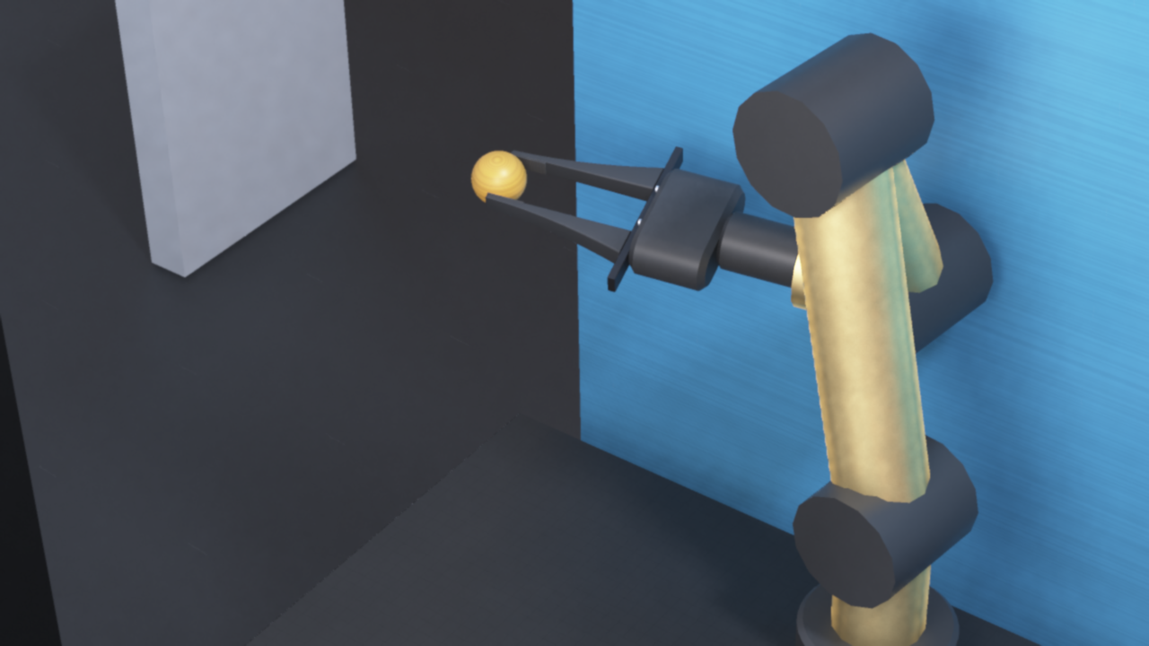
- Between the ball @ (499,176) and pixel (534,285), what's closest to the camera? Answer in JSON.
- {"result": "ball @ (499,176)"}
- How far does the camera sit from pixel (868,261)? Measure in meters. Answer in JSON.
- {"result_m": 1.58}
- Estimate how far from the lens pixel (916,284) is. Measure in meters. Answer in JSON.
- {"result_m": 1.69}
